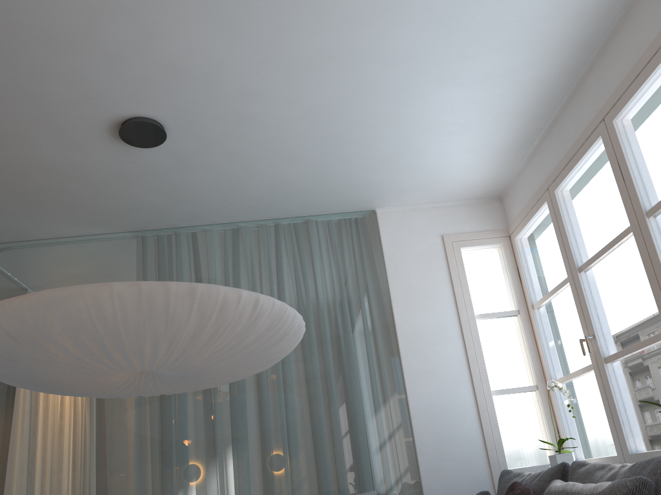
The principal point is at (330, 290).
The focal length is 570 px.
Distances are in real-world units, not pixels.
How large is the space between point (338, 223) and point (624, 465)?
2.58m

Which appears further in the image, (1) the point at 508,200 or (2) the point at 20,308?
(1) the point at 508,200

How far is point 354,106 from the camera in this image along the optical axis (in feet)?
9.95

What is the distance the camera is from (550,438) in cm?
369

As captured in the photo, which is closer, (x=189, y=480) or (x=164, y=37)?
(x=164, y=37)

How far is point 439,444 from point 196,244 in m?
2.14

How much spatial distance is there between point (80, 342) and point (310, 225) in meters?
2.32

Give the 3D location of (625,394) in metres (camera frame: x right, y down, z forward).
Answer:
(16.84, 5.96, 32.55)

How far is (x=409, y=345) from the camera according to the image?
12.7 feet

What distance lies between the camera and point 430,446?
3636 millimetres

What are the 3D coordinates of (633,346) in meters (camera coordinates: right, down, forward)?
(1.50, 0.28, 2.83)

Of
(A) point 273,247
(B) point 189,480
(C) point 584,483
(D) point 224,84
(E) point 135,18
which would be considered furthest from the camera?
(A) point 273,247

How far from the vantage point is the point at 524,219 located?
389 centimetres

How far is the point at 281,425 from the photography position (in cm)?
364

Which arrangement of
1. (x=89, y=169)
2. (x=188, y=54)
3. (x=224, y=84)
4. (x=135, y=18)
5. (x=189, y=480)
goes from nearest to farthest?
(x=135, y=18) → (x=188, y=54) → (x=224, y=84) → (x=89, y=169) → (x=189, y=480)

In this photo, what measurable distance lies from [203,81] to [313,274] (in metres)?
1.63

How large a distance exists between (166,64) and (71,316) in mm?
1291

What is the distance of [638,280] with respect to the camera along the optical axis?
25158 mm

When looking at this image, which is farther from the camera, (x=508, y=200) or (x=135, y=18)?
(x=508, y=200)

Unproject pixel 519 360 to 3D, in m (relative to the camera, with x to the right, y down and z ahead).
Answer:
(10.13, 3.76, 30.52)

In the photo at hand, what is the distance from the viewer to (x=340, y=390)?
3.73 metres

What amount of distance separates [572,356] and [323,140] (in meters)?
26.7

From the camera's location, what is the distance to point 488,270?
103 ft
